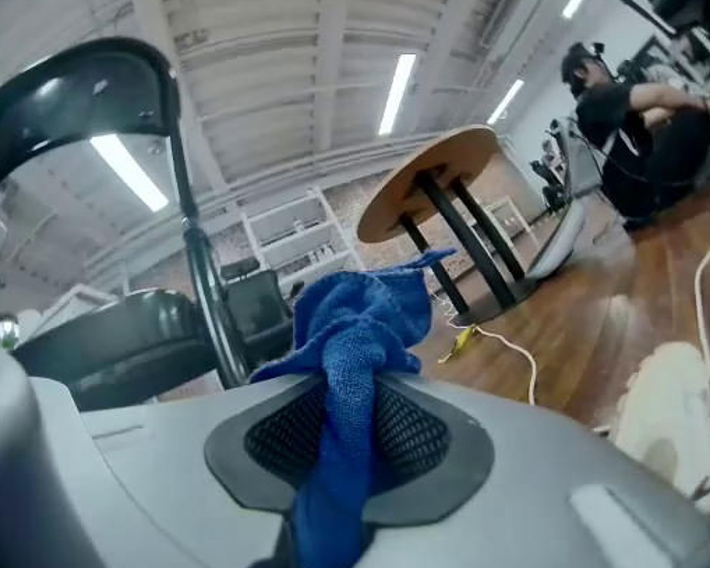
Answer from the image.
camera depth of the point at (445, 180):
1.069m
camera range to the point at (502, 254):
1.104m
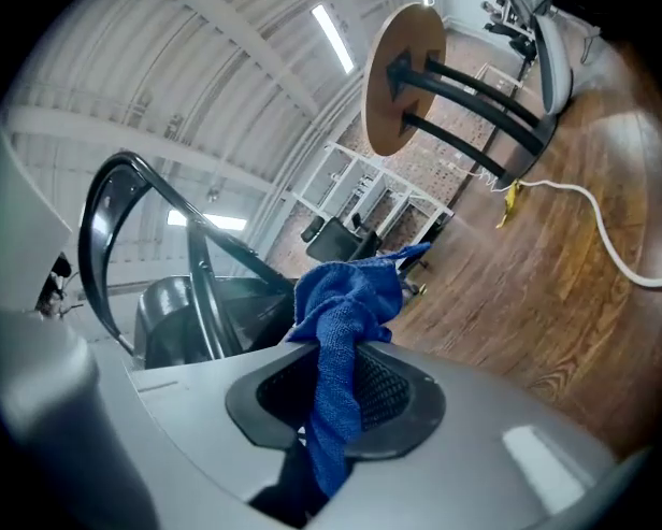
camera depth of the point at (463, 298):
0.425m
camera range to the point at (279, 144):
2.487m
